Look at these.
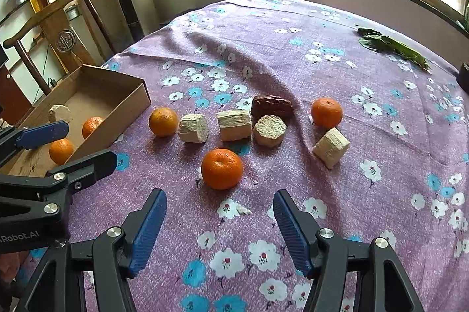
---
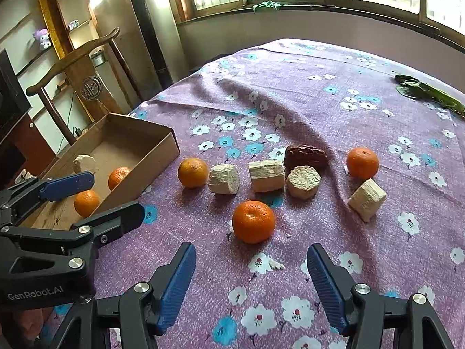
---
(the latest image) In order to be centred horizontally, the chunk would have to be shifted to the right.
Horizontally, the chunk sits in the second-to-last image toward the left.
